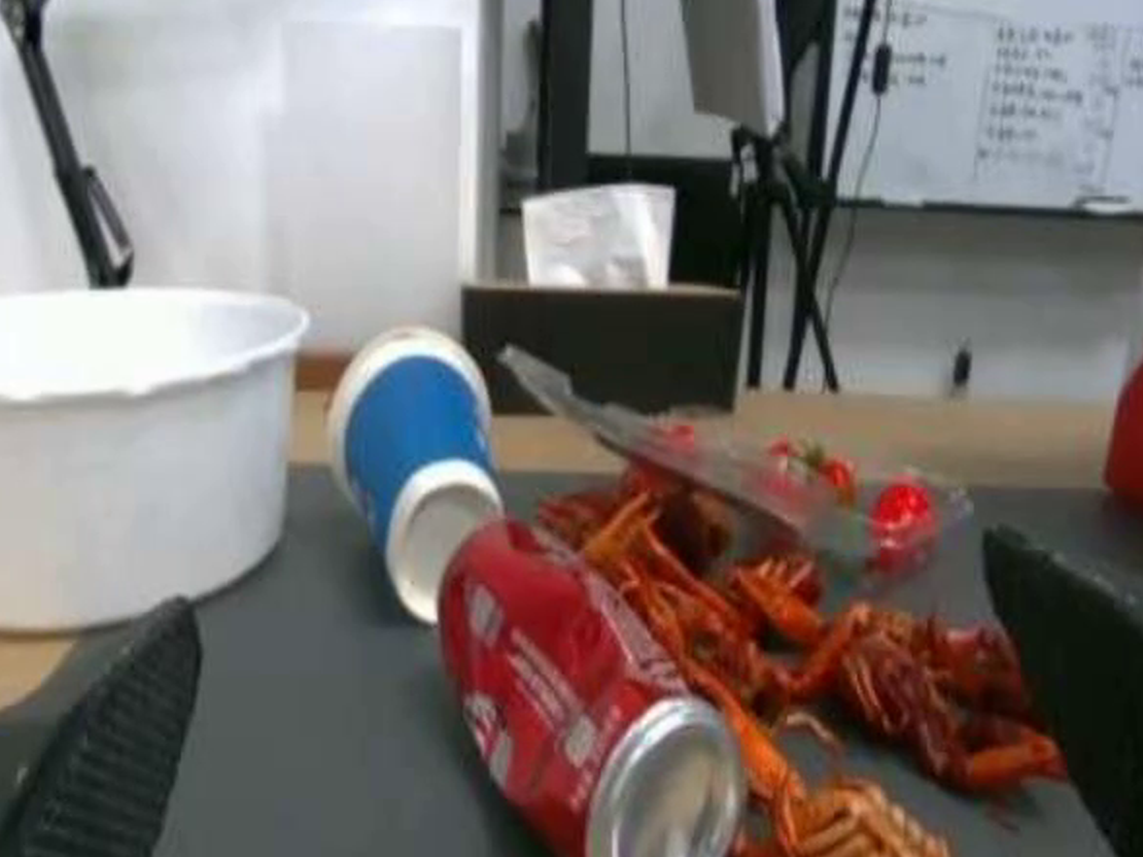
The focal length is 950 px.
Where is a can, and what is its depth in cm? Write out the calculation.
Pixel: (595, 739)
Endpoints: (498, 784), (661, 649)
Size in the image = √((661 − 498)² + (784 − 649)²) = 212 px
True size ≈ 6.6 cm
Depth = focal length × true size ÷ size in the image = 950 × 6.6 ÷ 212 = 29.6 cm
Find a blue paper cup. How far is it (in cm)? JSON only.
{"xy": [407, 418], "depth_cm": 46.4}
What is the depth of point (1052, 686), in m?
0.106
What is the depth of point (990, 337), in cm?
293.0
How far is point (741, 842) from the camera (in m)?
0.303
